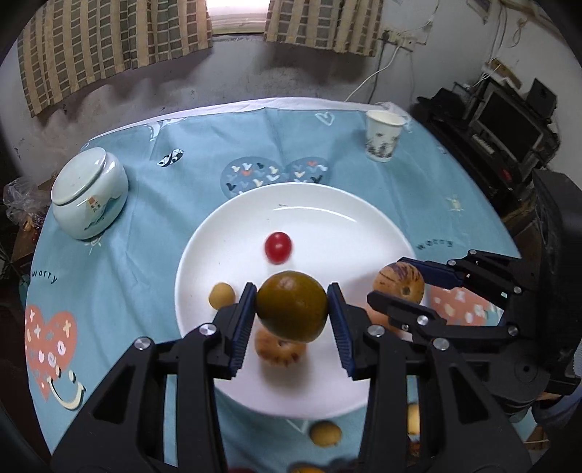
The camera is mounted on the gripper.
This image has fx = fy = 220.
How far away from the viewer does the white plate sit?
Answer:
~26.3 cm
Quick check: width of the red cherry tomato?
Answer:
~2.7 cm
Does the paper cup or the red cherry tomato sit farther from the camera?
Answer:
the paper cup
